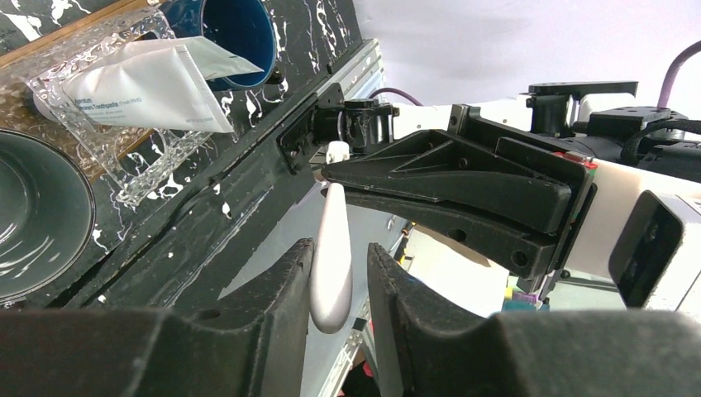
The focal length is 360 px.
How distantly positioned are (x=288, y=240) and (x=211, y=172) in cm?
18.8

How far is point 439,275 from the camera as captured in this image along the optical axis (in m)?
2.675

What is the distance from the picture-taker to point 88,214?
216 millimetres

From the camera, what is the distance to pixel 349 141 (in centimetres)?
54.2

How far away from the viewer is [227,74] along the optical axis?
231 mm

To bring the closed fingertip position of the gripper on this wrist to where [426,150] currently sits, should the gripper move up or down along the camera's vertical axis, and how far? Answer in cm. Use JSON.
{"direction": "up", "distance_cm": 5.1}

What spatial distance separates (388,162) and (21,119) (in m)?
0.260

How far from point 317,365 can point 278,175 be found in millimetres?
401

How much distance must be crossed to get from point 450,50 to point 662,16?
12.82 inches

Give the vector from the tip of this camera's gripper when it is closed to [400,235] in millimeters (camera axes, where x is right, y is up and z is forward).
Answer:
(164, -77, 874)

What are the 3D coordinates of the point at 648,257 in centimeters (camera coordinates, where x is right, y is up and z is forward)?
(11.8, -2.2, 13.7)

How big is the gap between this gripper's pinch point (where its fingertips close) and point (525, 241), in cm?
9.3

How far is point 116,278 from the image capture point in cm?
35.1

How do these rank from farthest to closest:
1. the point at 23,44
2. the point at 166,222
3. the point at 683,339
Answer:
the point at 166,222, the point at 23,44, the point at 683,339

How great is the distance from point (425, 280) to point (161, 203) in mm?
2490

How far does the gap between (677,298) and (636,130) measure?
0.498 feet

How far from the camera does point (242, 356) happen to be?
5.0 cm

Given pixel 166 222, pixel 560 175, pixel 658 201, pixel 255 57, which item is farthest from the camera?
pixel 166 222

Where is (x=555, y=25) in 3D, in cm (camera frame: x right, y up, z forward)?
(36.7, 30.6, 61.2)

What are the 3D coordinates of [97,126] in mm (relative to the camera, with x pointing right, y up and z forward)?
(-155, 48, 221)

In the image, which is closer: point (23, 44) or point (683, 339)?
point (683, 339)

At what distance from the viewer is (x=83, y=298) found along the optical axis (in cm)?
32.5

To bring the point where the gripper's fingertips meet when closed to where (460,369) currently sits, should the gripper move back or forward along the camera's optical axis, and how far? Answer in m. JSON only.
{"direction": "back", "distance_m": 0.110}

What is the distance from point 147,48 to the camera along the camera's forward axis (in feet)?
0.601

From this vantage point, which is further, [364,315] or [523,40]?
[364,315]

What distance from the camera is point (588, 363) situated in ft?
0.100

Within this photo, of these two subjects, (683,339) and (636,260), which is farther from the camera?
(636,260)
